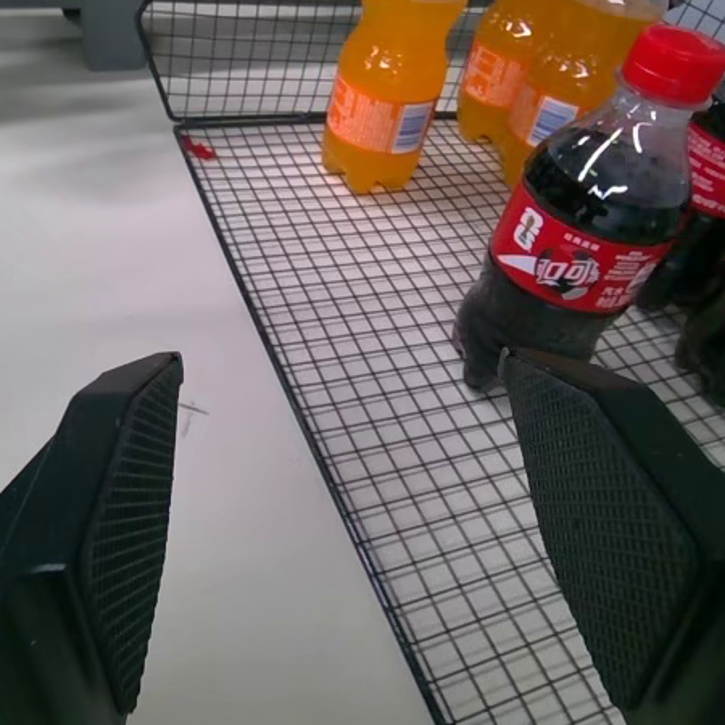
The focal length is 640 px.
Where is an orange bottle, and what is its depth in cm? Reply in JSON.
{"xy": [390, 79], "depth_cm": 34.5}
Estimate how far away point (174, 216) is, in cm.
35.9
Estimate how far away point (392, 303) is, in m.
0.333
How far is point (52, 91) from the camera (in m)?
0.433
